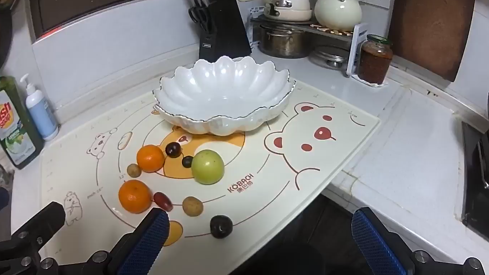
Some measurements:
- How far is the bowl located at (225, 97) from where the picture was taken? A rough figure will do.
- ~20 in
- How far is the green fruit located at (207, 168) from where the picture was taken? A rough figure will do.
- ~12 in
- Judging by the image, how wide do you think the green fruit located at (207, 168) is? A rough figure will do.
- ~2 in
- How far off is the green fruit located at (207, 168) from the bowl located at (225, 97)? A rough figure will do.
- ~10 in
